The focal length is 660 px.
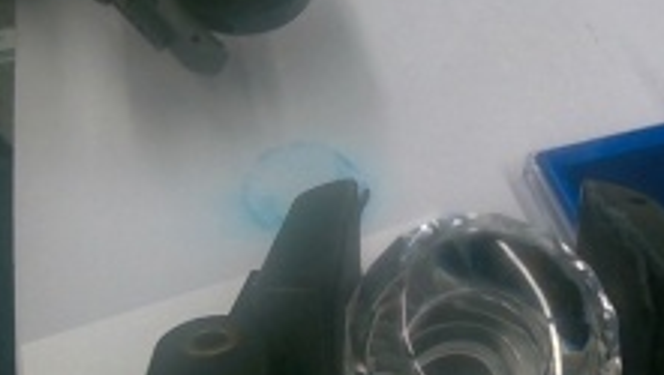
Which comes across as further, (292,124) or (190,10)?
(292,124)

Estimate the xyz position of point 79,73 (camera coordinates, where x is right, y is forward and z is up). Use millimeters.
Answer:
(-107, 299, 49)

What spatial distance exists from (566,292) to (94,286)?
7.68 inches

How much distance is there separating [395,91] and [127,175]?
116 millimetres

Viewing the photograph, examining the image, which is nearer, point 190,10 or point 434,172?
point 190,10

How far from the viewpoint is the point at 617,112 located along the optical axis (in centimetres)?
28.0

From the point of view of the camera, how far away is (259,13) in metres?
0.234

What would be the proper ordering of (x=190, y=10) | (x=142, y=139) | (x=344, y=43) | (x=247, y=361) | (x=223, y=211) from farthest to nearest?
(x=344, y=43)
(x=142, y=139)
(x=223, y=211)
(x=190, y=10)
(x=247, y=361)

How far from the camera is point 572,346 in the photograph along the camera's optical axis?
0.075 meters

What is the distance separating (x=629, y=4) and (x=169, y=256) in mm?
255

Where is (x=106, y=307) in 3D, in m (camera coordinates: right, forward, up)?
(-0.076, 0.233, -0.041)

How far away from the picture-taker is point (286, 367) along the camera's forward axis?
74 mm

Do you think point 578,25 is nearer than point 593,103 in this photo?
No

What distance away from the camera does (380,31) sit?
0.312m

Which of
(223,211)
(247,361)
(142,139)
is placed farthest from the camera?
(142,139)

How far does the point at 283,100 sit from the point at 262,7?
2.32 inches

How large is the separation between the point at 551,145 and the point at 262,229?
0.409ft

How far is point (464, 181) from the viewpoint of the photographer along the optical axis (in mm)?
259

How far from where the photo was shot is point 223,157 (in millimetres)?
270

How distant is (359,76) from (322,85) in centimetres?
1.7

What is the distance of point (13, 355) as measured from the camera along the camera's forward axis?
0.811ft

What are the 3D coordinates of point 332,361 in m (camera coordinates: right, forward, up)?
(0.000, 0.076, -0.020)

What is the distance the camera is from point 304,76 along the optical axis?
0.296 metres
